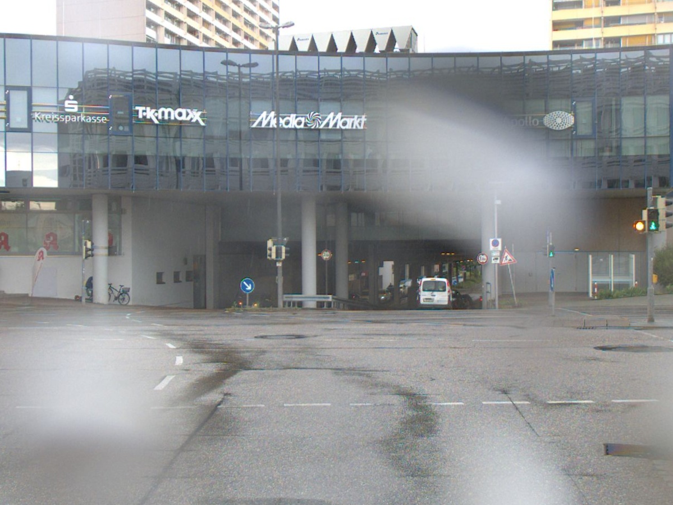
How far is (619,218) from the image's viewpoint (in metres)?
54.5

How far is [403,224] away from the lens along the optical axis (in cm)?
5756

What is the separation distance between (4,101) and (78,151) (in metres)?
4.00

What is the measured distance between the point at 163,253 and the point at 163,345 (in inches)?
1433

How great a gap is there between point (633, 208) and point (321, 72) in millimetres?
20601

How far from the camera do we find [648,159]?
47.2 meters

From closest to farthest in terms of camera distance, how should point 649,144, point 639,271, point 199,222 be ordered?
point 649,144, point 639,271, point 199,222

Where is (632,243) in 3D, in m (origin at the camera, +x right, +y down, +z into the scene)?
(17.42, -0.50, 54.31)

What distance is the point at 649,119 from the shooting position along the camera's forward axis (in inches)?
1859

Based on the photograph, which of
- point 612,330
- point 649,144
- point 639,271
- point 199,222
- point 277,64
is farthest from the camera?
point 199,222

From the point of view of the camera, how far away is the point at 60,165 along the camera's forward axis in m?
42.8

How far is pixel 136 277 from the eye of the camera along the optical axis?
49.7 meters

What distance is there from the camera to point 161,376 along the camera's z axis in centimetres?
1226

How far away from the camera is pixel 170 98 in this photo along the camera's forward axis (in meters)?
45.5

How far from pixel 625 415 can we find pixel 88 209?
4300cm

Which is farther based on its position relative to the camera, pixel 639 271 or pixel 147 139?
pixel 639 271

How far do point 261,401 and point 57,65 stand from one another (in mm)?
36553

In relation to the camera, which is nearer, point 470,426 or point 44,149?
point 470,426

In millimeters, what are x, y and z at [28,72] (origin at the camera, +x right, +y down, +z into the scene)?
(-14648, -8144, 42397)

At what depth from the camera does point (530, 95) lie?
48.0 metres

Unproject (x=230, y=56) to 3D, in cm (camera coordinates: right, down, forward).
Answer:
(-544, -956, 4614)

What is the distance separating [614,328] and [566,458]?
14.6 meters

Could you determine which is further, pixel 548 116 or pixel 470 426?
pixel 548 116
